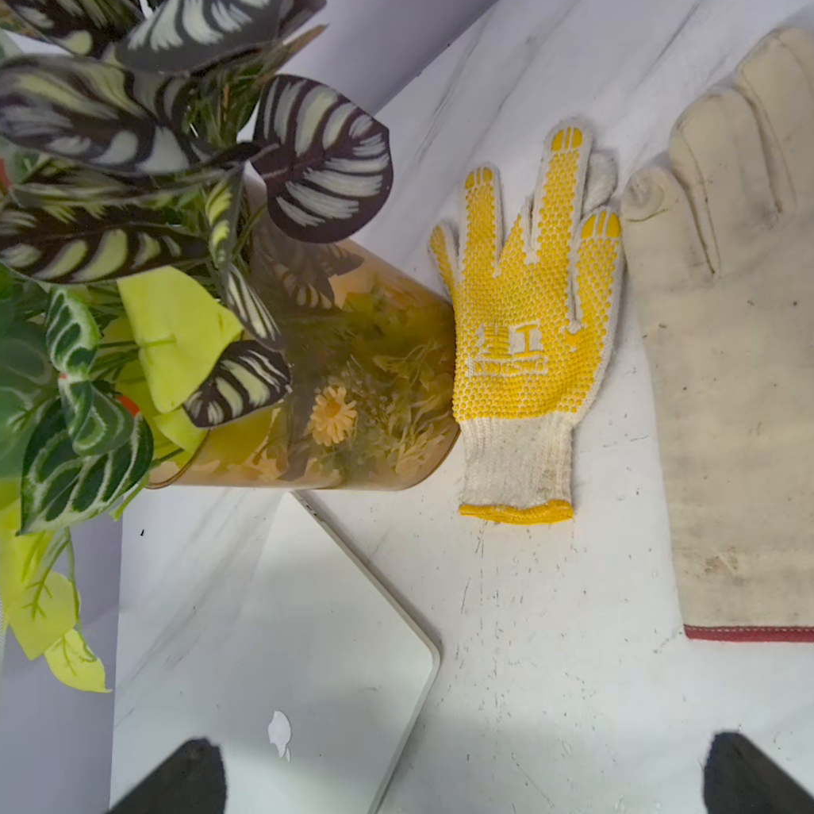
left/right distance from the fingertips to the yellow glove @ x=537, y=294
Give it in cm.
4.6 cm to the right
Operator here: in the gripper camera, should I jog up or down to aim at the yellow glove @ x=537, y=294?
Up
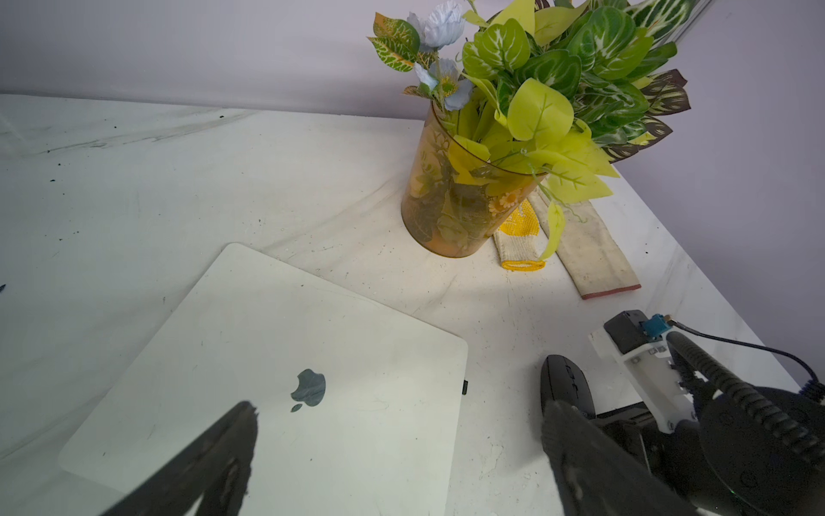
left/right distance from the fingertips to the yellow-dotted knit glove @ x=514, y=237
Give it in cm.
17.7 cm to the right
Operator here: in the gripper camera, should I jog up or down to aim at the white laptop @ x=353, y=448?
Down
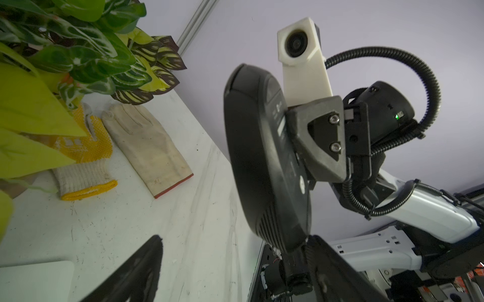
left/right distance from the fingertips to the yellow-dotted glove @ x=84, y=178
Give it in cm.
25.7 cm to the left
